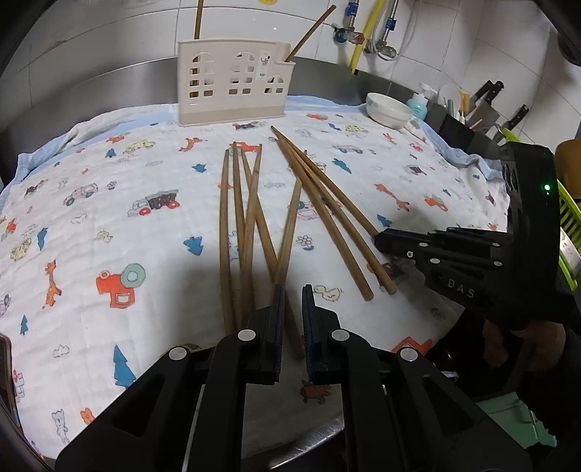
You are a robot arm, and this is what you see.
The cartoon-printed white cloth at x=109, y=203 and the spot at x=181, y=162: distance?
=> 3.8 inches.
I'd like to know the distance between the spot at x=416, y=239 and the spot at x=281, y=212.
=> 4.7 inches.
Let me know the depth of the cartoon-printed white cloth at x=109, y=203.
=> 6.6 inches.
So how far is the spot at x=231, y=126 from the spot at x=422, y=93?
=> 21.4 inches.
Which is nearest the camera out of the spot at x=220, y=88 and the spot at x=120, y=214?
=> The spot at x=120, y=214.
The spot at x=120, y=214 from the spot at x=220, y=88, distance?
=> 9.3 inches.
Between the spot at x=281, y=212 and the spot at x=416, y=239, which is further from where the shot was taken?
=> The spot at x=281, y=212.
